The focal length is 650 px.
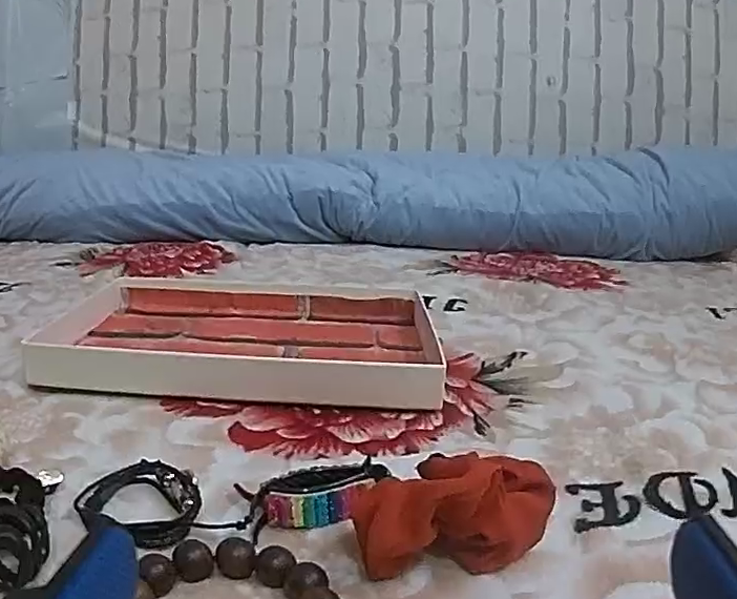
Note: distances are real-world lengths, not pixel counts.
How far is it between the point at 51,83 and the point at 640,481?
1.624 meters

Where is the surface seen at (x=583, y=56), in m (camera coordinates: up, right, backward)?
(0.586, 0.504, -1.410)

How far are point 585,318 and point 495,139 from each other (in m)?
0.897

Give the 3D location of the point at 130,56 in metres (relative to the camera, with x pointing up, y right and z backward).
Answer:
(0.608, -0.595, -1.459)

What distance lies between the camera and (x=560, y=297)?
74.3 centimetres

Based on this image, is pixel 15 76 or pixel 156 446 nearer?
pixel 156 446

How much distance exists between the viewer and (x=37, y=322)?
2.103ft

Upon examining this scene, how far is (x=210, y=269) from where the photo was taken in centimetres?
91.0

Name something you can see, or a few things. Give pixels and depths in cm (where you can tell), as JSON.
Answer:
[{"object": "orange scrunchie", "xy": [463, 514], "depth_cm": 25.0}, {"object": "rainbow bracelet", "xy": [311, 498]}]

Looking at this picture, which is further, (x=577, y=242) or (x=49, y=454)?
(x=577, y=242)

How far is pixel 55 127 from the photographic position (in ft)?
4.888

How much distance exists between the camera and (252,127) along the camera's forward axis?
149.3cm

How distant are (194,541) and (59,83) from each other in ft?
5.069

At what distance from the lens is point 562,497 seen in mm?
346

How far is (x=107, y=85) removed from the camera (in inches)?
58.21

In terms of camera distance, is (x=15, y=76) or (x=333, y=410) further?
(x=15, y=76)

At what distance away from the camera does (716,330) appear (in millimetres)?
656

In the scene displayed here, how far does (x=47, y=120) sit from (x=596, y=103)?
4.503 feet
